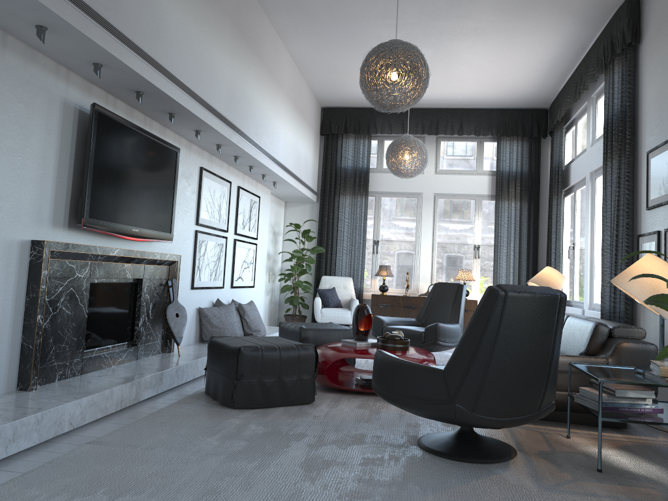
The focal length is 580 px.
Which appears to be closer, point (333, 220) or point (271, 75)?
point (271, 75)

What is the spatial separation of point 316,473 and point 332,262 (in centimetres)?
600

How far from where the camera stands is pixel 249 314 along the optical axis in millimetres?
5841

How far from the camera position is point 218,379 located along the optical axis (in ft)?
11.7

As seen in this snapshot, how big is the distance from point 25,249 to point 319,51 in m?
4.31

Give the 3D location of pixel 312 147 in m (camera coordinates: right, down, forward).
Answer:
(-0.30, -1.10, 8.03)

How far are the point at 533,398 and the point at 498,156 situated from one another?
5.93 metres

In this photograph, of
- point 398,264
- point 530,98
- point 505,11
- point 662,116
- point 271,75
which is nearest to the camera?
point 662,116

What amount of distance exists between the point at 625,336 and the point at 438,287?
267 cm

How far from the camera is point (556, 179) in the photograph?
24.1 ft

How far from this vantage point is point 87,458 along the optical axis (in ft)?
7.88

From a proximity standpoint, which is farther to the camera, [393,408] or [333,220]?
[333,220]

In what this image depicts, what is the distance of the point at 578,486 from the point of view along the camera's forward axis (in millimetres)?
2384

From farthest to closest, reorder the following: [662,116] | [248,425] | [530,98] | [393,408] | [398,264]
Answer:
1. [398,264]
2. [530,98]
3. [662,116]
4. [393,408]
5. [248,425]

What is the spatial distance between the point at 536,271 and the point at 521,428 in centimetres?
491

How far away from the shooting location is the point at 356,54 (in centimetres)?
648

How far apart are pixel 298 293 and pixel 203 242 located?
291 centimetres

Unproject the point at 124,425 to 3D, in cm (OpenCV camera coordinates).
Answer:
(-107, 101, 295)

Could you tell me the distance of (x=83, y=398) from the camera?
2.84 meters

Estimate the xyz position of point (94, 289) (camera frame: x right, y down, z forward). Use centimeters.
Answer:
(-149, 39, 360)

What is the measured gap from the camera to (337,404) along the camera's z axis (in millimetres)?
3688

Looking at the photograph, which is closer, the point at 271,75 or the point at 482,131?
the point at 271,75

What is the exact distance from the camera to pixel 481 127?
8.11 metres
